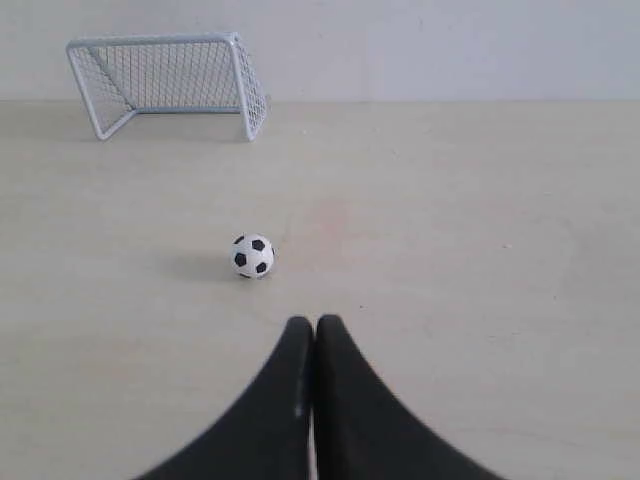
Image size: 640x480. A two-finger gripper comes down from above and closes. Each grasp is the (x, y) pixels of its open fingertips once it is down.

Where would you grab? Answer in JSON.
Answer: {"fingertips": [[221, 270], [288, 266]]}

